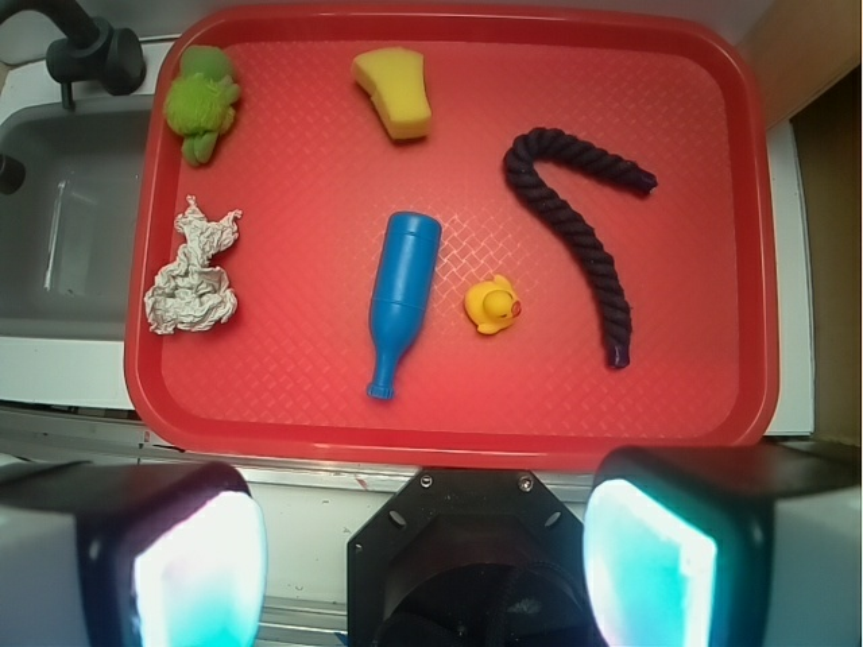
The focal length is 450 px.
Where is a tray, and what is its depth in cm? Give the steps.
Pixel: (452, 429)
Edges: (140, 222), (773, 248)
Size in pixels = sqrt((773 - 140)^2 + (248 - 222)^2) = 634 px
Actual size: about 43.3 cm
Distance = focal length * actual size / size in pixels = 450 * 43.3 / 634 = 30.7 cm
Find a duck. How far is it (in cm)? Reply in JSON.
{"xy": [492, 303], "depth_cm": 27.8}
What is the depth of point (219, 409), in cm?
30.6
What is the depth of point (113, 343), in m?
0.334
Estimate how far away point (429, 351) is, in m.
0.296
